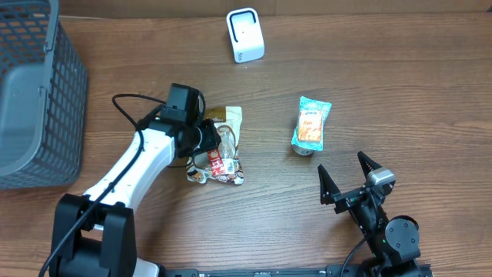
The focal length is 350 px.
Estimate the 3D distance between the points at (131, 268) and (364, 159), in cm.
50.5
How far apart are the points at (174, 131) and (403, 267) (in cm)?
48.1
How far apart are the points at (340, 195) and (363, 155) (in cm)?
12.1
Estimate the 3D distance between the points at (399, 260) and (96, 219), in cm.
48.3
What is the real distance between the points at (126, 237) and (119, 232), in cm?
1.5
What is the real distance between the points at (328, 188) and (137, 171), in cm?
37.2
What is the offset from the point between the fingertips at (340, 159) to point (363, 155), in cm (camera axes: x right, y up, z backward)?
4.9, 0.8, 0.1
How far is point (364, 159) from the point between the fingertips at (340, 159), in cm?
5.2
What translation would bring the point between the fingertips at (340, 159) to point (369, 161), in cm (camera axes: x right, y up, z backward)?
5.7, -0.2, 1.6
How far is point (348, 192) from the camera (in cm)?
68.1
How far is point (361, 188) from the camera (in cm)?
68.7
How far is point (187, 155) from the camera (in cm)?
78.7
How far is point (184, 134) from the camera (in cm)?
62.8
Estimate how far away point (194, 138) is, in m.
0.726
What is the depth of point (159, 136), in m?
0.575
